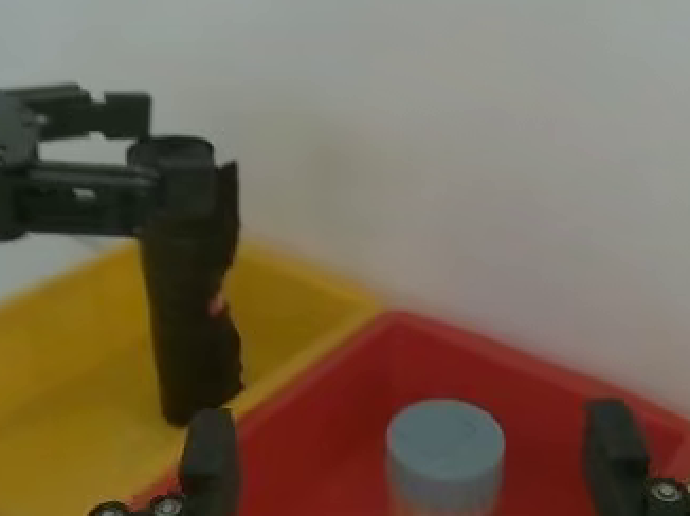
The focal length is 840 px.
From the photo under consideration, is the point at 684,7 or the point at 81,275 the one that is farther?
the point at 81,275

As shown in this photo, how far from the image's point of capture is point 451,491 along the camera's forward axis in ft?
1.09

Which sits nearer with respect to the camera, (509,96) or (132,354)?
(509,96)

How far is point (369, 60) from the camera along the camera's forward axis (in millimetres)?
464

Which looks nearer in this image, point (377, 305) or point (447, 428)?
point (447, 428)

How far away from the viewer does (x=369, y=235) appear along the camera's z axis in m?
0.52

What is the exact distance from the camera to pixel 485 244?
0.46 m

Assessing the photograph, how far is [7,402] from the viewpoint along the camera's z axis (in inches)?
18.80

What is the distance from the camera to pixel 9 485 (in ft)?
1.43

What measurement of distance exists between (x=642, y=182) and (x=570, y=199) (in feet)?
0.13

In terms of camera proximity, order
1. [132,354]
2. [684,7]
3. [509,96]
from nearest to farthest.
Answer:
[684,7] < [509,96] < [132,354]

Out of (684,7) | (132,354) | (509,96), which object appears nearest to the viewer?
(684,7)

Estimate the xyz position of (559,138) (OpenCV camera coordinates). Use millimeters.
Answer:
(106, -59, 405)

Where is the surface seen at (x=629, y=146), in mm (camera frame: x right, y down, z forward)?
(133, -52, 382)

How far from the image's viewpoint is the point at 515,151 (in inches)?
16.76

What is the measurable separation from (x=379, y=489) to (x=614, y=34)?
9.84 inches

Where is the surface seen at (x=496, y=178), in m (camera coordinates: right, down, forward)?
(0.081, -0.042, 0.441)

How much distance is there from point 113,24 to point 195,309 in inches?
10.49

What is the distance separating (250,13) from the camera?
0.50 metres

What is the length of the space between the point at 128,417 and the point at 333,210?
175 mm

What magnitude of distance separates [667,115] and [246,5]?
0.26 m

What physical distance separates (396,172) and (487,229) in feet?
0.21

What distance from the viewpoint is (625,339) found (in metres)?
0.43
